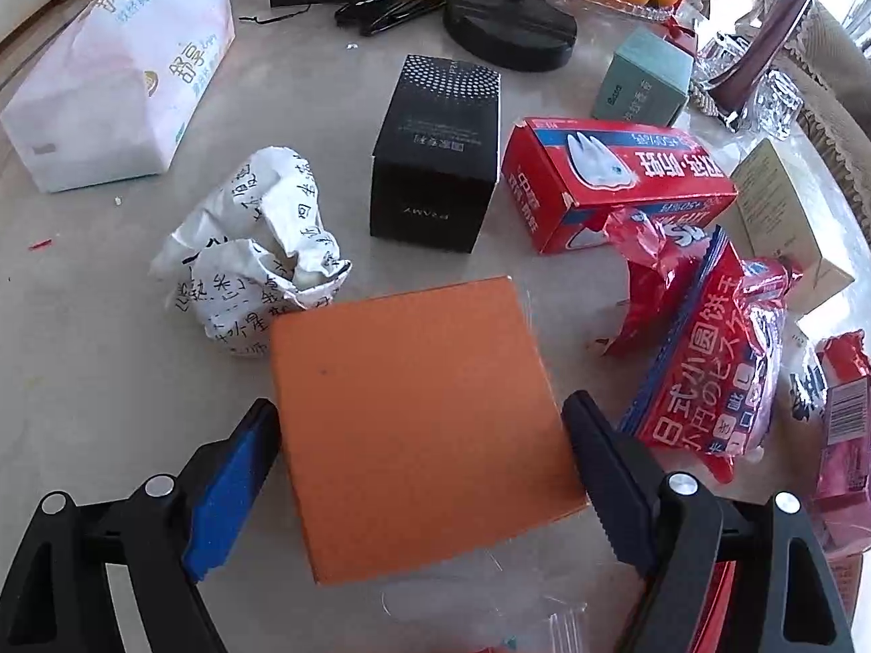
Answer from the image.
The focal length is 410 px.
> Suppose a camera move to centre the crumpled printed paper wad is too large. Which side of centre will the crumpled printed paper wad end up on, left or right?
Right
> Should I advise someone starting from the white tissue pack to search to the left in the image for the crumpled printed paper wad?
No
